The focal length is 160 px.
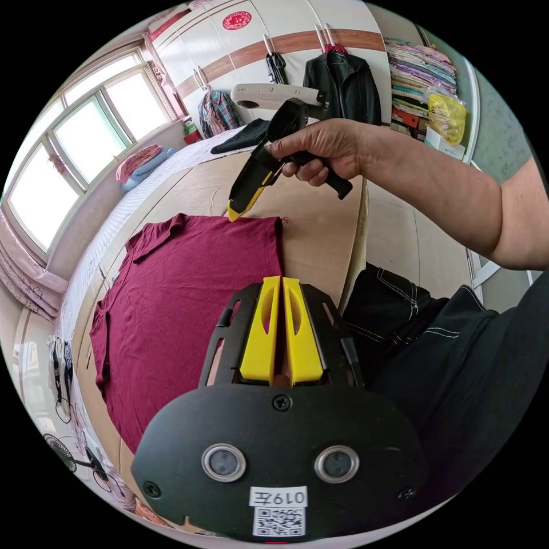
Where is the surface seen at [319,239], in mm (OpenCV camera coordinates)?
(97, -87, 348)

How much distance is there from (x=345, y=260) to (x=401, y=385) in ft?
0.876

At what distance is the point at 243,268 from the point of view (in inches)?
13.66

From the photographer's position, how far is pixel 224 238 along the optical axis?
0.403m

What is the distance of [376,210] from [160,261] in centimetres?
199.9

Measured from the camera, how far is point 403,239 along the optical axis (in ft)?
4.248

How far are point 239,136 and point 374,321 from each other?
1.545 meters

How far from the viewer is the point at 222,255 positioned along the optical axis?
38.0 cm

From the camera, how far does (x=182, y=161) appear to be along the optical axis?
1.419 meters

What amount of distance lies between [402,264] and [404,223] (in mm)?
559

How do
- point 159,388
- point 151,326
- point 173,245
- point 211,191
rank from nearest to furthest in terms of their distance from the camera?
point 159,388 → point 151,326 → point 173,245 → point 211,191

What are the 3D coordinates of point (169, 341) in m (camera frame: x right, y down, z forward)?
(-0.250, 0.146, 0.308)

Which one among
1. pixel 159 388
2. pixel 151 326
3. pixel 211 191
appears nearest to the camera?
pixel 159 388

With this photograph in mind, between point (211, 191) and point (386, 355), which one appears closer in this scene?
point (386, 355)

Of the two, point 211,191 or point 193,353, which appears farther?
point 211,191

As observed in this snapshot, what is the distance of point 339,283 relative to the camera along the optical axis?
29.3cm

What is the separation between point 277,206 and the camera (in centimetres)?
43.1

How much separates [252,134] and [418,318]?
4.755 feet

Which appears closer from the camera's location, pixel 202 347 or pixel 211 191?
pixel 202 347

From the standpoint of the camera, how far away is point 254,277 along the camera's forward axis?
1.086 feet

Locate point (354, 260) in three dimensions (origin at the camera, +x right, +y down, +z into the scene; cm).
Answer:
(16.2, -3.8, 31.2)

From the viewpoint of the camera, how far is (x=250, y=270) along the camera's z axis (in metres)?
0.340

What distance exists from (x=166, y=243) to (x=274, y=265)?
428mm
